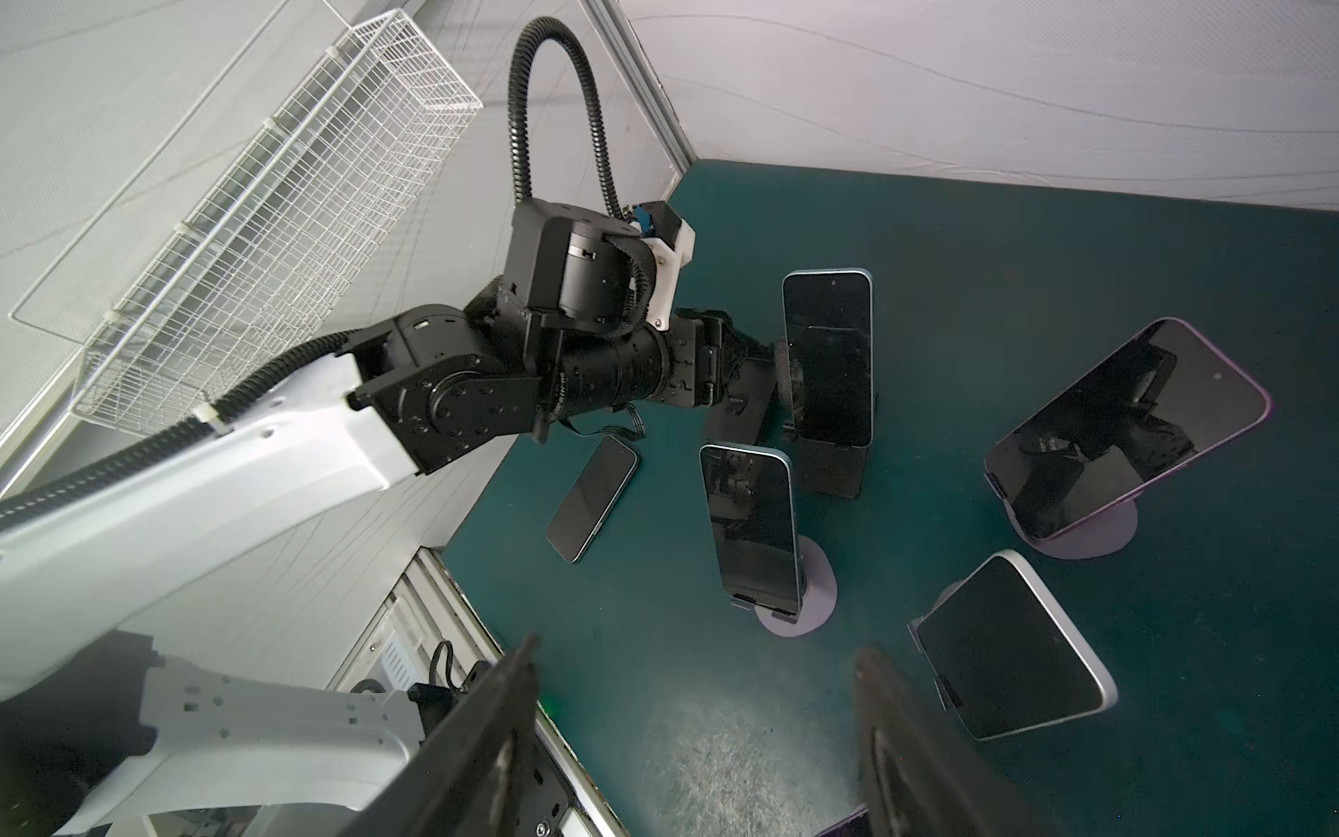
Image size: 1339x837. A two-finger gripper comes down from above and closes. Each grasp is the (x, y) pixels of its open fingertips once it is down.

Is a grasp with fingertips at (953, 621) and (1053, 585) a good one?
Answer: Yes

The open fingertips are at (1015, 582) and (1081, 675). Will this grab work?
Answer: No

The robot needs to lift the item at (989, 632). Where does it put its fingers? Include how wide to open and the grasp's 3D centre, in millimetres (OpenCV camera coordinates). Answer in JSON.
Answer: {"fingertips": [[991, 547], [1115, 723]], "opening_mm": 85, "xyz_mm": [182, 108, 242]}

